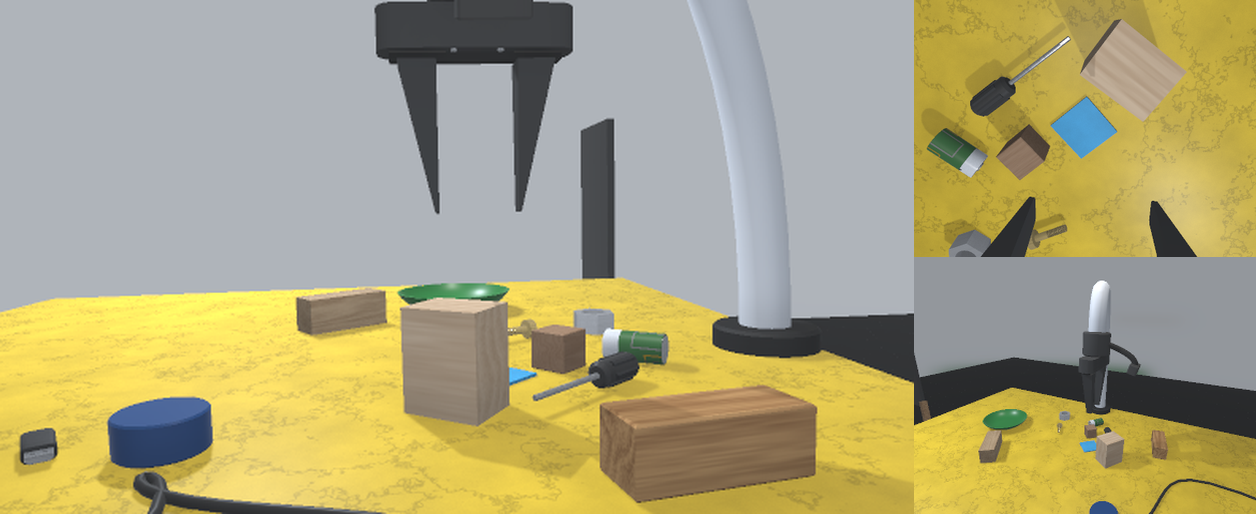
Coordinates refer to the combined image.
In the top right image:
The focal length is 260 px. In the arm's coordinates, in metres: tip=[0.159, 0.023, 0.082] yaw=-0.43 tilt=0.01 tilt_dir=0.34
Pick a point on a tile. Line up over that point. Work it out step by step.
Tile: at (1083, 127)
Spot straight below the gripper: (1094, 120)
Gap right in the image: about -0.011 m
Gap up in the image: about -0.008 m
Image right, in the arm's axes = (cos(yaw), sin(yaw)) = (cos(-0.43), sin(-0.43)) = (0.909, -0.417)
Image up, in the arm's axes = (-sin(yaw), cos(yaw)) = (0.417, 0.909)
Move = gap right * image right + gap up * image up = -0.011 * (0.909, -0.417) + (-0.008) * (0.417, 0.909) = (-0.013, -0.003) m
New position = tip + move = (0.159, 0.023) + (-0.013, -0.003) = (0.146, 0.020) m
Length of the move = sqrt((-0.013)^2 + (-0.003)^2) = 0.013 m
Lined up to begin with (within 0.02 m)? 0.013 < 0.02, so yes
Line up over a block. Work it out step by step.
Block: at (1024, 152)
Spot straight below the gripper: (1094, 120)
Gap right in the image: about -0.064 m
Gap up in the image: about -0.022 m
Image right, in the arm's axes = (cos(yaw), sin(yaw)) = (cos(-0.43), sin(-0.43)) = (0.909, -0.417)
Image up, in the arm's axes = (-sin(yaw), cos(yaw)) = (0.417, 0.909)
Move = gap right * image right + gap up * image up = -0.064 * (0.909, -0.417) + (-0.022) * (0.417, 0.909) = (-0.067, 0.007) m
New position = tip + move = (0.159, 0.023) + (-0.067, 0.007) = (0.092, 0.030) m
Length of the move = sqrt((-0.067)^2 + 0.007^2) = 0.067 m
Lined up to begin with (within 0.02 m)? 0.067 >= 0.02, so no
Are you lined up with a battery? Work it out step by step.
Battery: at (957, 152)
Spot straight below the gripper: (1094, 120)
Gap right in the image: about -0.131 m
Gap up in the image: about -0.028 m
Image right, in the arm's axes = (cos(yaw), sin(yaw)) = (cos(-0.43), sin(-0.43)) = (0.909, -0.417)
Image up, in the arm's axes = (-sin(yaw), cos(yaw)) = (0.417, 0.909)
Move = gap right * image right + gap up * image up = -0.131 * (0.909, -0.417) + (-0.028) * (0.417, 0.909) = (-0.131, 0.029) m
New position = tip + move = (0.159, 0.023) + (-0.131, 0.029) = (0.028, 0.052) m
Length of the move = sqrt((-0.131)^2 + 0.029^2) = 0.134 m
Lined up (within 0.02 m)? 0.134 >= 0.02, so no
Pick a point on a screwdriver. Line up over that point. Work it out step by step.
Screwdriver: at (1005, 87)
Spot straight below the gripper: (1094, 120)
Gap right in the image: about -0.081 m
Gap up in the image: about 0.037 m
Image right, in the arm's axes = (cos(yaw), sin(yaw)) = (cos(-0.43), sin(-0.43)) = (0.909, -0.417)
Image up, in the arm's axes = (-sin(yaw), cos(yaw)) = (0.417, 0.909)
Move = gap right * image right + gap up * image up = -0.081 * (0.909, -0.417) + 0.037 * (0.417, 0.909) = (-0.058, 0.067) m
New position = tip + move = (0.159, 0.023) + (-0.058, 0.067) = (0.101, 0.090) m
Length of the move = sqrt((-0.058)^2 + 0.067^2) = 0.089 m
Lined up to begin with (within 0.02 m)? 0.089 >= 0.02, so no
